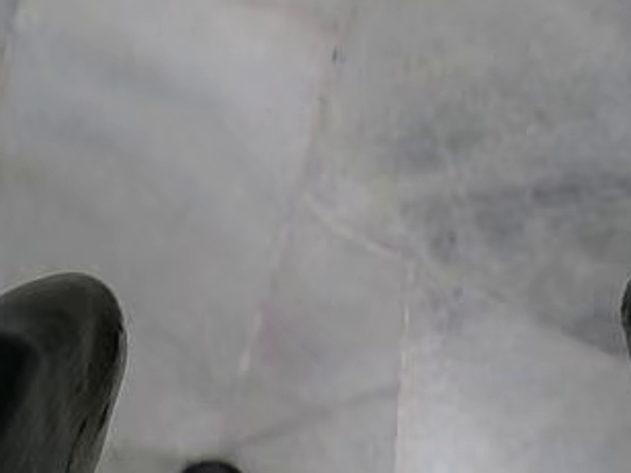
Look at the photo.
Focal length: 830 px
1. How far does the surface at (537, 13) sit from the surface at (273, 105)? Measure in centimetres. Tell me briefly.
The distance from the surface at (273, 105) to the surface at (537, 13) is 22.5 centimeters.
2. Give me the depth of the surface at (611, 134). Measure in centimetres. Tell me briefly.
In this image, the depth of the surface at (611, 134) is roughly 67.6 centimeters.
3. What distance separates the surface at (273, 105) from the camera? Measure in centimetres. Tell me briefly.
The surface at (273, 105) has a depth from the camera of 65.6 centimeters.
